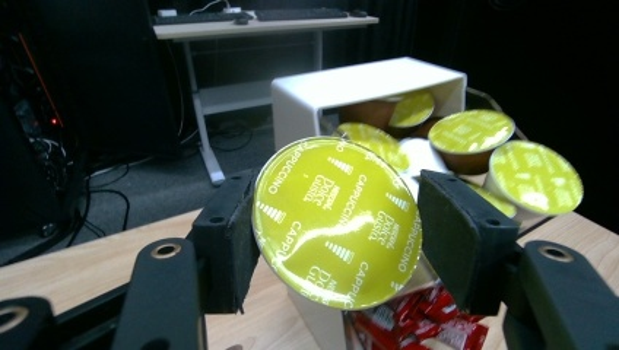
[request] The surface at [281, 60] — depth?
[reply] 192 centimetres
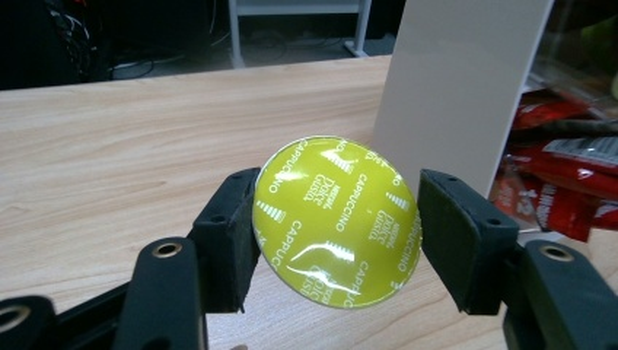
[request] The surface at [588, 88] — depth?
[reply] 13 centimetres
